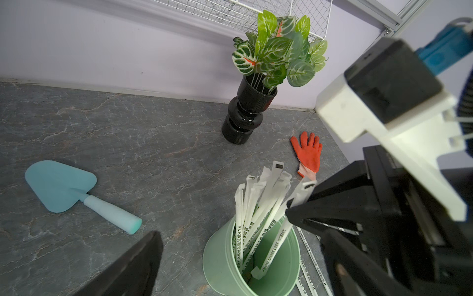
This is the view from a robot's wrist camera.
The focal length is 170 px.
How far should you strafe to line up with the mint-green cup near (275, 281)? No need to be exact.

2 inches right

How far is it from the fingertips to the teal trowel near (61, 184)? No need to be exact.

15 inches

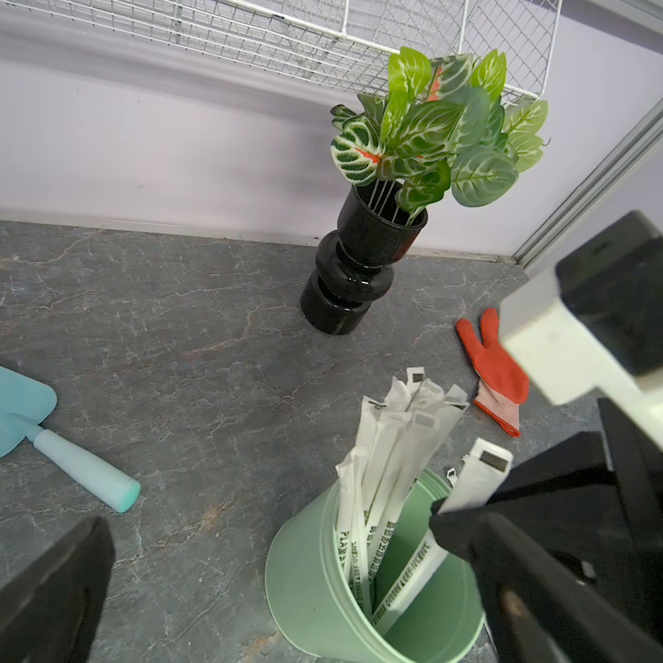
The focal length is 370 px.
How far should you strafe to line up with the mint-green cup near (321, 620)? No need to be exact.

1 inch right

